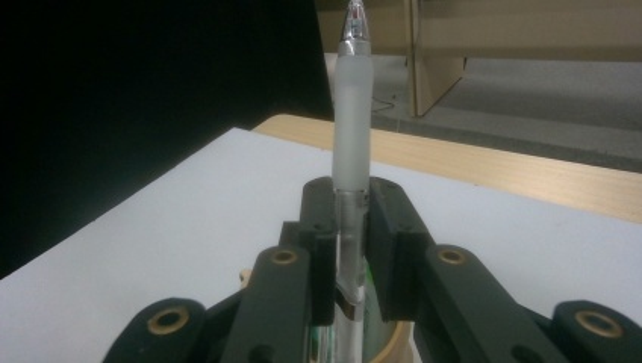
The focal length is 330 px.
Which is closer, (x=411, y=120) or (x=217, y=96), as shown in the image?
(x=217, y=96)

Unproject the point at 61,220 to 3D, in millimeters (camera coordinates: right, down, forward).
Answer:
(-513, 76, 646)

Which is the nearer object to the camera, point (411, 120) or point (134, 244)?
point (134, 244)

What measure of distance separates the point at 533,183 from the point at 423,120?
1549 mm

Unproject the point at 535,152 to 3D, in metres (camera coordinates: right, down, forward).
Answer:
(0.940, -0.130, 1.432)

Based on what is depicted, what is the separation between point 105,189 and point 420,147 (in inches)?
25.49

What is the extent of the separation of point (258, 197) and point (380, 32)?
155.3cm

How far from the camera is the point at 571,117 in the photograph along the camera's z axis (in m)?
1.583

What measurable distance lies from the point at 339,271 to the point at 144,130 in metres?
0.778

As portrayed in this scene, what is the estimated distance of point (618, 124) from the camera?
1.471m

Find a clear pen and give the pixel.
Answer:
[352, 136]

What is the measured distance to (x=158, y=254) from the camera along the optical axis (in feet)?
1.153

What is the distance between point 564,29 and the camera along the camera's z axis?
50.76 inches

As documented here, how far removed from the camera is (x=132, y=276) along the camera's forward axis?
0.334 m

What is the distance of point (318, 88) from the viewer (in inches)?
50.27

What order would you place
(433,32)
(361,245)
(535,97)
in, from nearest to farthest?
(361,245) → (433,32) → (535,97)

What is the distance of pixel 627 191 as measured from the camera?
0.313 metres

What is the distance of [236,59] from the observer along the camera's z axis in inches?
36.59
